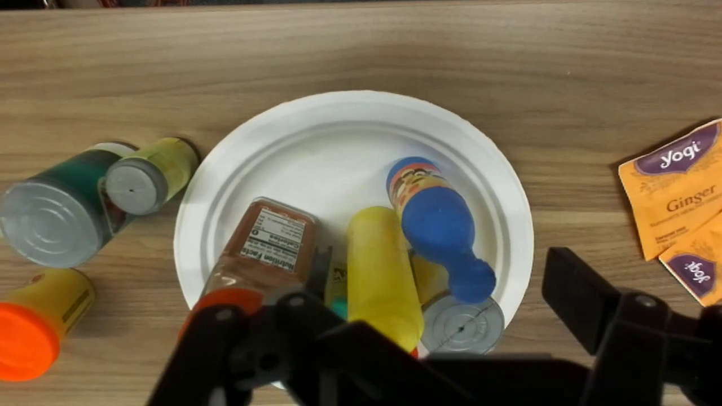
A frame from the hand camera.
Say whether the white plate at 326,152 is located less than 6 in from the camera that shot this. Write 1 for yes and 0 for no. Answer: 0
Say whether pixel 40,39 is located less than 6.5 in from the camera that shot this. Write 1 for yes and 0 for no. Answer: 0
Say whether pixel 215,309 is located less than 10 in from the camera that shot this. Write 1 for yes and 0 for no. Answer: 1
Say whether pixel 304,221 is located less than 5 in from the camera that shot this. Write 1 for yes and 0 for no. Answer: 0
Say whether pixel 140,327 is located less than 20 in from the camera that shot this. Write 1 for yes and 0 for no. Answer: 1
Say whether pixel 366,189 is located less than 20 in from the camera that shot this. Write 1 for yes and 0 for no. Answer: 1
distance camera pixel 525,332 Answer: 11.8 in.
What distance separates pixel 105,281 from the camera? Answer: 10.9 in.
